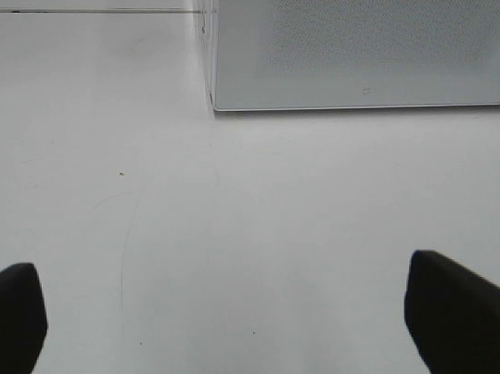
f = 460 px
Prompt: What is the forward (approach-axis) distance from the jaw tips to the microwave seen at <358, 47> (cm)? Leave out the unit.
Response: 40.1

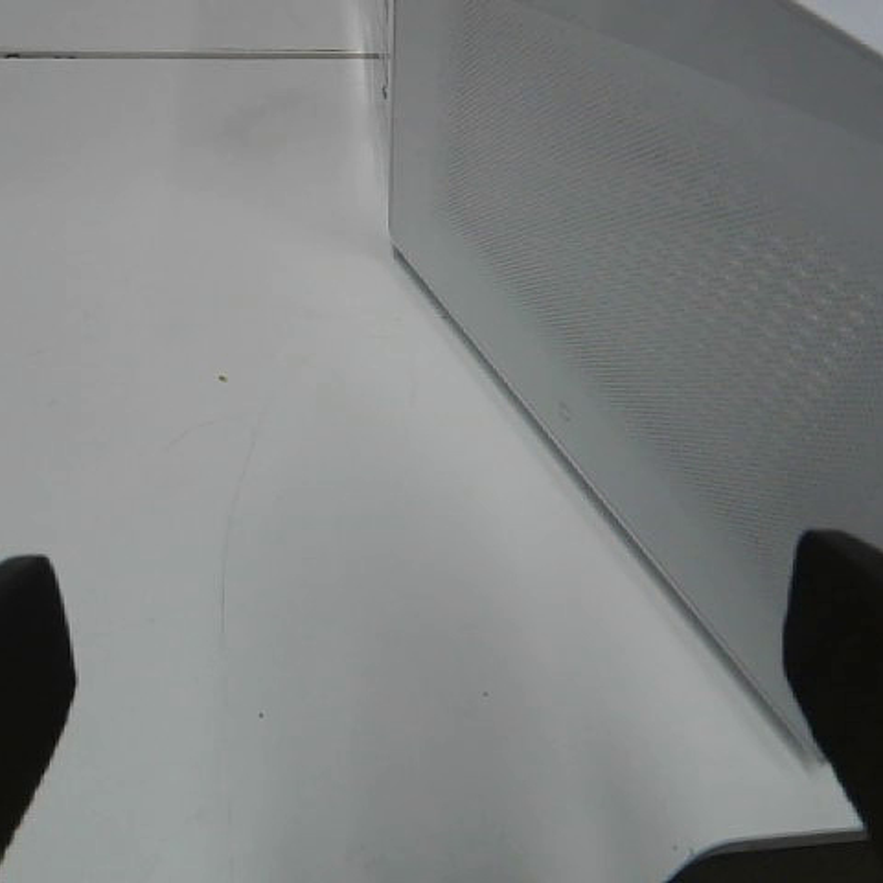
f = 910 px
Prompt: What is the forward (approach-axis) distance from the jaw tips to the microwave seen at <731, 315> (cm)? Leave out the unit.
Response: 19.7

